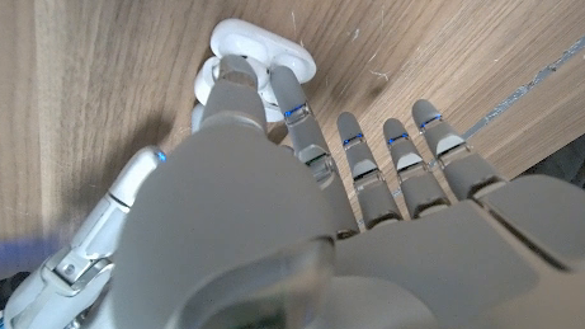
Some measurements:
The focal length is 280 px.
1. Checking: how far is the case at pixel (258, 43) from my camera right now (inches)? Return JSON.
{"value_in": 5.6}
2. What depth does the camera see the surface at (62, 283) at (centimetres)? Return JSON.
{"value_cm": 16.5}
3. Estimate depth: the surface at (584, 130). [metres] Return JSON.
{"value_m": 0.383}
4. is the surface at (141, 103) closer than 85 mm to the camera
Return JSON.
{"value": false}
